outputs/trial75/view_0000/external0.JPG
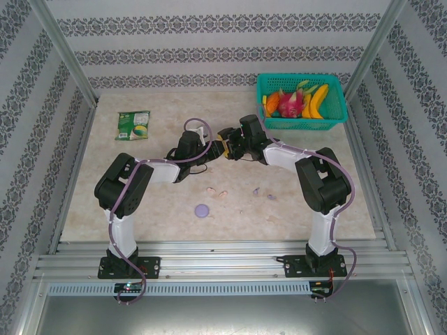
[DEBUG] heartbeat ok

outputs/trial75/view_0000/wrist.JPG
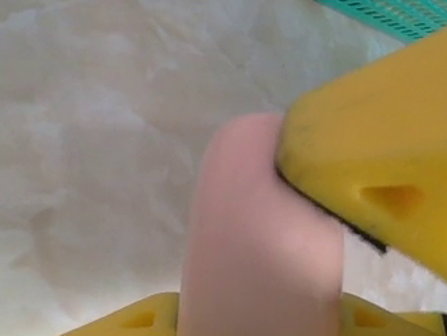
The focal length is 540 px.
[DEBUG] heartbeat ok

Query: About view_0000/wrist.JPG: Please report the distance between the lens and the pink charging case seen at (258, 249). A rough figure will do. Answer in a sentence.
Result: The picture puts the pink charging case seen at (258, 249) at a depth of 0.06 meters.
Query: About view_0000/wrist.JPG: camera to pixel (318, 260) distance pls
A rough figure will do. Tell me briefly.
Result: Pixel (318, 260) sits 0.06 meters from the camera.
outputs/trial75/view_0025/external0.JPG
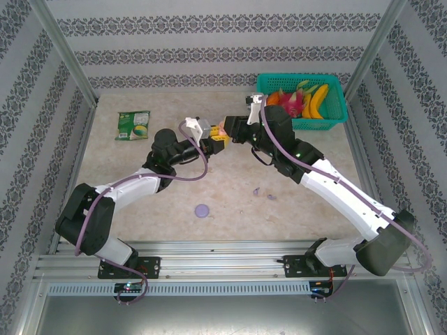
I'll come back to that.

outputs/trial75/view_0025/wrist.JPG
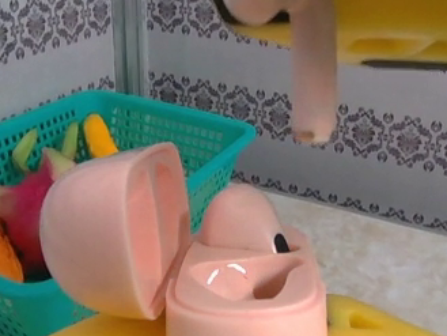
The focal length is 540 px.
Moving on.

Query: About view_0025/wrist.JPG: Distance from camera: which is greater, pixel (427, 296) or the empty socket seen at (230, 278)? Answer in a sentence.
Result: When pixel (427, 296) and the empty socket seen at (230, 278) are compared by camera distance, the farther is pixel (427, 296).
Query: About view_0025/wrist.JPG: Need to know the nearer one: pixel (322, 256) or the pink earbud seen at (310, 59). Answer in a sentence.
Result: Between pixel (322, 256) and the pink earbud seen at (310, 59), the one that comes first in depth is the pink earbud seen at (310, 59).
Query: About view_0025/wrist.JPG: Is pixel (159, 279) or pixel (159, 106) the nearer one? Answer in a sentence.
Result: Between pixel (159, 279) and pixel (159, 106), the one closer to the camera is pixel (159, 279).
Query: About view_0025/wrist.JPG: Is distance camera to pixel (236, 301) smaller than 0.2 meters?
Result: yes
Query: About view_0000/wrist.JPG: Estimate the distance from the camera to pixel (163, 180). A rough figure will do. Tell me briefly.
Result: The distance between the lens and pixel (163, 180) is 0.20 meters.
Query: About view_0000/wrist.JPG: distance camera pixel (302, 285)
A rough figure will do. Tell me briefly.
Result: The range from the camera to pixel (302, 285) is 0.06 meters.
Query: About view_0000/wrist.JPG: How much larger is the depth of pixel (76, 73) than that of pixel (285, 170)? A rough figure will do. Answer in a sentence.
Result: Measured from the camera, pixel (76, 73) sits behind pixel (285, 170) by 0.11 meters.
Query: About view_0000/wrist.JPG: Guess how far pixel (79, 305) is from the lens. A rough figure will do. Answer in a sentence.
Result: The distance between the camera and pixel (79, 305) comes out to 0.16 meters.
